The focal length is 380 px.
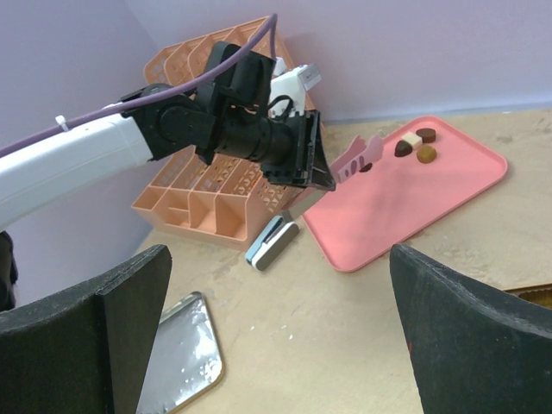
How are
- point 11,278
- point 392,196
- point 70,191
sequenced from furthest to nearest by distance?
point 392,196
point 11,278
point 70,191

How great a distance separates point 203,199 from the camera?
754 mm

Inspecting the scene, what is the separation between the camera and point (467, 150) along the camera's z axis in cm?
60.3

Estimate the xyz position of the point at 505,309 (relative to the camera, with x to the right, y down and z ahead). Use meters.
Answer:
(0.050, 0.022, 0.079)

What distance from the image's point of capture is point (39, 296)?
76.8cm

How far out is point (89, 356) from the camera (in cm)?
8.8

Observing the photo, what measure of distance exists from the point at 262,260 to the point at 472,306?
0.558m

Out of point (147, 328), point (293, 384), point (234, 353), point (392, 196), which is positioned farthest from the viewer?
point (392, 196)

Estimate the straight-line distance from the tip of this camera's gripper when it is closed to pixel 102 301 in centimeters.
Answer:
7.2

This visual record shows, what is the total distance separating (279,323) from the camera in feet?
1.842

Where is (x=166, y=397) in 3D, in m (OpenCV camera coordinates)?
(-0.166, 0.290, 0.565)

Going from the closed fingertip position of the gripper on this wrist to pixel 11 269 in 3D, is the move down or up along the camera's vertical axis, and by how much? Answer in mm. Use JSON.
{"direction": "down", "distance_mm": 47}

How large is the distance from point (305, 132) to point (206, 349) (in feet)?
1.209

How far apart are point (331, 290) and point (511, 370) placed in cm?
49.8

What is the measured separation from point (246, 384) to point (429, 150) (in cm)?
46.8

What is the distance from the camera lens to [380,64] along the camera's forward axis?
2.293 ft

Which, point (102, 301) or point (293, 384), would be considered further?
point (293, 384)

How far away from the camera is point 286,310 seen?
1.871 feet

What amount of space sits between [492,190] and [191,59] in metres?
0.637

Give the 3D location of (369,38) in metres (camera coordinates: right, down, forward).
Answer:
(0.168, -0.301, 0.669)

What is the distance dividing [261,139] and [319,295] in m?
0.256

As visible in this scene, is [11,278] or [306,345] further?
[306,345]

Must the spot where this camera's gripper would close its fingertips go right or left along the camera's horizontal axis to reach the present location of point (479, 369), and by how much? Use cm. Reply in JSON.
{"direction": "right", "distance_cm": 4.4}

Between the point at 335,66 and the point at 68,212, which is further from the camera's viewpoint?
the point at 68,212

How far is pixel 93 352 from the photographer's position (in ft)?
0.294

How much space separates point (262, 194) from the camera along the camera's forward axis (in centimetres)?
67.9

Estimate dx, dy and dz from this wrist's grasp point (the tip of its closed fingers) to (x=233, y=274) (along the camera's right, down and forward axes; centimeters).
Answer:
(-7.8, 10.4, 52.4)
